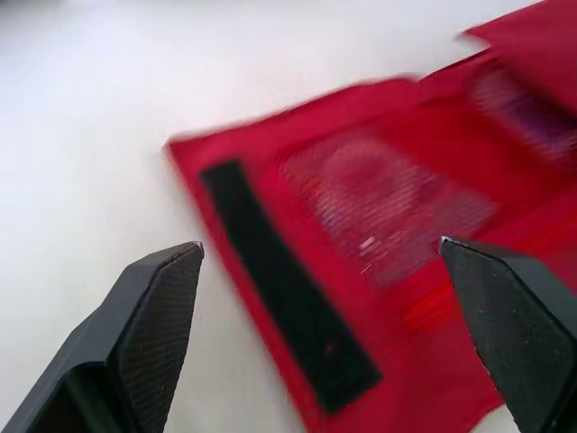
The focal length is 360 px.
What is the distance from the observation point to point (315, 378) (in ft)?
0.433

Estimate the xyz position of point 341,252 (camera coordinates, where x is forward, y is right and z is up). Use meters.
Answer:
(0.165, 0.023, -0.015)

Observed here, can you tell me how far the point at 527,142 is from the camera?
20.2cm

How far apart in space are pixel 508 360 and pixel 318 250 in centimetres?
9.9

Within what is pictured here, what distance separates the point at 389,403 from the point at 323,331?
0.035 metres

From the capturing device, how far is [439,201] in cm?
18.3

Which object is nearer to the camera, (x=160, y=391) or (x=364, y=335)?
(x=160, y=391)

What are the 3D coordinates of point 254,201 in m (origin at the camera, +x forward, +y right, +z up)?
(0.179, -0.018, 0.009)

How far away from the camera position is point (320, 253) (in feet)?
0.538

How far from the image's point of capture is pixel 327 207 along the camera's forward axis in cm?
17.9

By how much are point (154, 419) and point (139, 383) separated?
0.033ft

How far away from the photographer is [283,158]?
197 millimetres

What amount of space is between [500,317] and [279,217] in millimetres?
113

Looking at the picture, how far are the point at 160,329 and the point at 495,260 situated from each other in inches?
2.83

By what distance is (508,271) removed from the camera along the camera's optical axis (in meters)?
0.072

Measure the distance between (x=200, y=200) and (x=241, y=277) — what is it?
4.8cm

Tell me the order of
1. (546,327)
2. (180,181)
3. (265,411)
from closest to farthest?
(546,327) < (265,411) < (180,181)

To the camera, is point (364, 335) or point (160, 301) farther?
point (364, 335)

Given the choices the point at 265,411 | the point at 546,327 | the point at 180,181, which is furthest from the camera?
the point at 180,181

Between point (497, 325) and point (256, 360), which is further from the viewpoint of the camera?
point (256, 360)

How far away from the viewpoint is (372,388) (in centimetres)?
13.0

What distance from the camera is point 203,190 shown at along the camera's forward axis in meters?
0.183

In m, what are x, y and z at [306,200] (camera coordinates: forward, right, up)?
(0.181, 0.008, 0.009)
